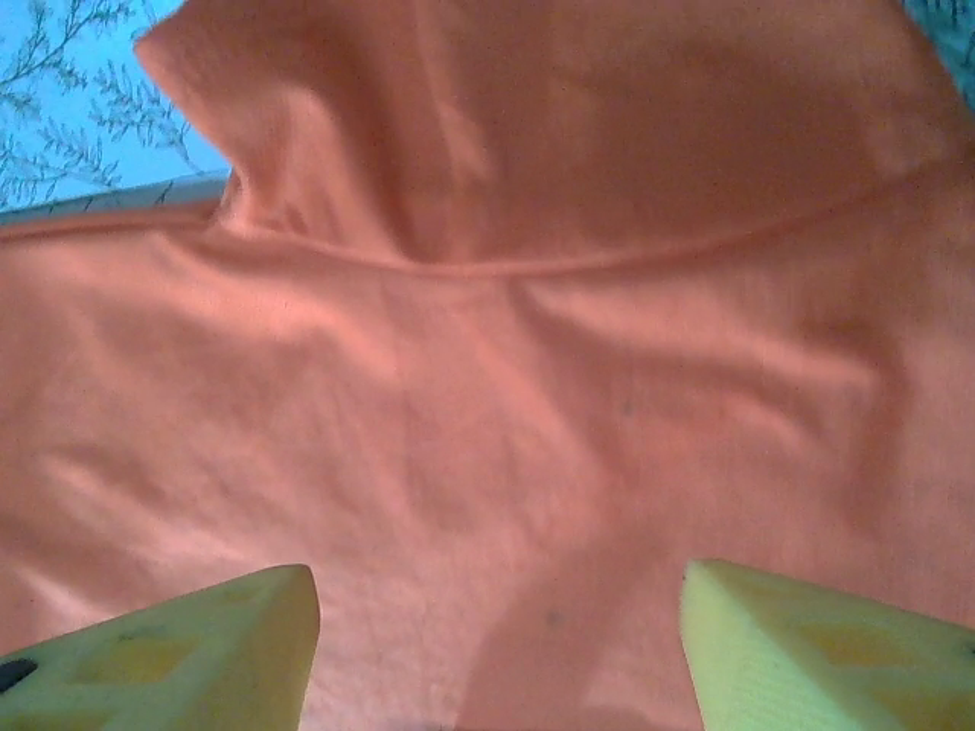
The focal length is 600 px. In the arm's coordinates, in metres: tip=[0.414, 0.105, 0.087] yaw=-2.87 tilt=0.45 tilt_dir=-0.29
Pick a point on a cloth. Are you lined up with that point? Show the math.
Cloth: pixel (564, 300)
Spot straight below the gripper: (598, 446)
Offset right in the image ≈ -0.010 m
Offset up in the image ≈ 0.039 m
Image right, in the arm's axes = (cos(yaw), sin(yaw)) = (cos(-2.87), sin(-2.87)) = (-0.963, -0.268)
Image up, in the arm's axes = (-sin(yaw), cos(yaw)) = (0.268, -0.963)
Move = offset right × image right + offset up × image up = -0.010 × (-0.963, -0.268) + 0.039 × (0.268, -0.963) = (0.020, -0.035) m
Goal = tip + move = (0.414, 0.105) + (0.020, -0.035) = (0.434, 0.070) m
Distance to move = √(0.020² + (-0.035)²) = 0.040 m
Lined up (within 0.02 m)? 0.040 ≥ 0.02, so no
